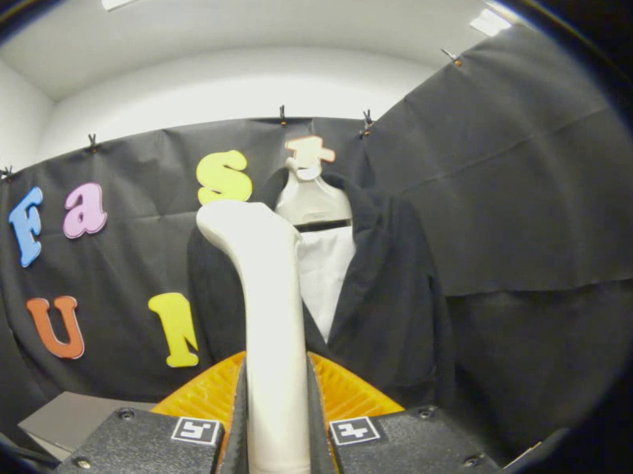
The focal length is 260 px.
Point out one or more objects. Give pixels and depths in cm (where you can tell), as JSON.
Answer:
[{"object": "white shirt panel", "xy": [326, 280], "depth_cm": 37.1}, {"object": "dark jacket", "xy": [394, 312], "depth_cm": 37.0}, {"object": "grey flat board", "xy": [81, 419]}, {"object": "garment steamer", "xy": [268, 335]}, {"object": "pale hanger", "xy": [313, 196]}]

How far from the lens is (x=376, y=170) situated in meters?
1.000

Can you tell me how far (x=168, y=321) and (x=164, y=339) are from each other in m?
0.079

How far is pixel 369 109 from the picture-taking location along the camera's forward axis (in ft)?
3.635

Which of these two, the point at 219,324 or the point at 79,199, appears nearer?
the point at 219,324

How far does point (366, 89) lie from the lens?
1.114 meters

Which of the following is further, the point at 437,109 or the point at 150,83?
the point at 150,83

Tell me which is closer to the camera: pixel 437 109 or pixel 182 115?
pixel 437 109

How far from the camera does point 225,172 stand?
83.4 cm

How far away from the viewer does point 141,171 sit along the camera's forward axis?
735 mm

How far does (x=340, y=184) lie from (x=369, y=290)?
0.209 m

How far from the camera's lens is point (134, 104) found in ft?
2.473

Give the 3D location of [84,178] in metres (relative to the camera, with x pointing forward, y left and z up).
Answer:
(0.648, 0.875, 0.290)

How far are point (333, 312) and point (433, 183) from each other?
1.961 ft

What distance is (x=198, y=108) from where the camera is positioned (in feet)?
2.774

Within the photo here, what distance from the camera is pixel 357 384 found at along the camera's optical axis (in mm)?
96

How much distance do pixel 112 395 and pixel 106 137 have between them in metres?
1.199

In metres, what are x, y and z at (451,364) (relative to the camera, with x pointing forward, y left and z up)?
(0.379, -0.273, -0.269)
